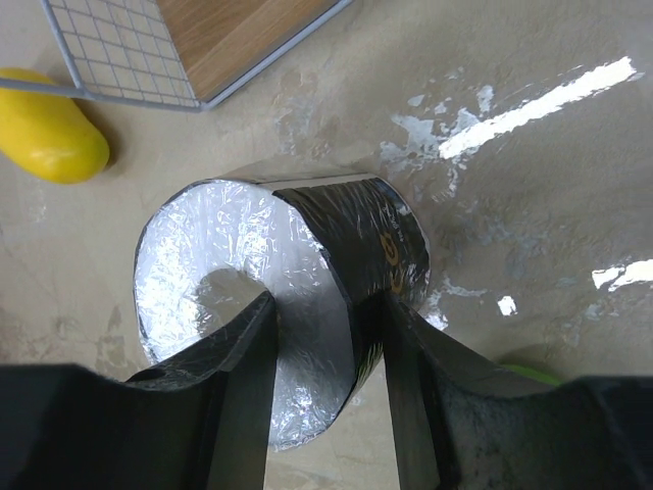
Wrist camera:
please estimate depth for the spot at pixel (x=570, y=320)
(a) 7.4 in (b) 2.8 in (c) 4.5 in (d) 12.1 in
a
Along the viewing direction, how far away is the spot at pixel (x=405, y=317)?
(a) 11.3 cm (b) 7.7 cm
a
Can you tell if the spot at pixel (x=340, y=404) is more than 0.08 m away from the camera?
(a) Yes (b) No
a
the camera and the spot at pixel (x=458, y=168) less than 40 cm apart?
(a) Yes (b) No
a
